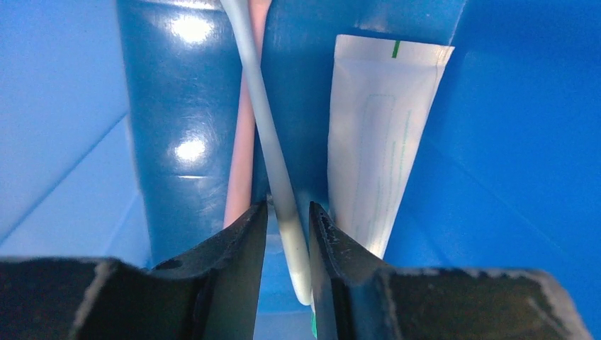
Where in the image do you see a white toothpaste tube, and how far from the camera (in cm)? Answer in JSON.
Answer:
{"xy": [371, 141], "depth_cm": 11.9}

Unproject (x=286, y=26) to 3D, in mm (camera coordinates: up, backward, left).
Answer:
(52, -109, 5)

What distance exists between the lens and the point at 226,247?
88 mm

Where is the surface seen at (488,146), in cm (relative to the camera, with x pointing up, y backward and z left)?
(0.9, -10.6, -6.6)

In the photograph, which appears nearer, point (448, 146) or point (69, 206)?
point (69, 206)

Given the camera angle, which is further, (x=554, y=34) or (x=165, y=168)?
(x=165, y=168)

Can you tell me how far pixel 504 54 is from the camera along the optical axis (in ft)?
0.33

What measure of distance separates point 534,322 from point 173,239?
15.0cm

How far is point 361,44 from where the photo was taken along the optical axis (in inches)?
4.13

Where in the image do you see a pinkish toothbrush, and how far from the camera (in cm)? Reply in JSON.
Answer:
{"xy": [241, 156], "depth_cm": 12.8}

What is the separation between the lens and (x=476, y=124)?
0.364 ft

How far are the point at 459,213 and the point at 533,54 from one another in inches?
2.31

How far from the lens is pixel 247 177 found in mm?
134

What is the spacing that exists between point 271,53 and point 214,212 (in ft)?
0.26

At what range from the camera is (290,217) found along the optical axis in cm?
13.3

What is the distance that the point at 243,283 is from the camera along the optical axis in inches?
3.52

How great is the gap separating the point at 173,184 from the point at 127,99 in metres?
0.04

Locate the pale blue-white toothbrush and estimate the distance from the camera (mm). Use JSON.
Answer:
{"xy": [266, 120], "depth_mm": 118}

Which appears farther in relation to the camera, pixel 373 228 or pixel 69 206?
pixel 373 228

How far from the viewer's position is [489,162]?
10.6cm
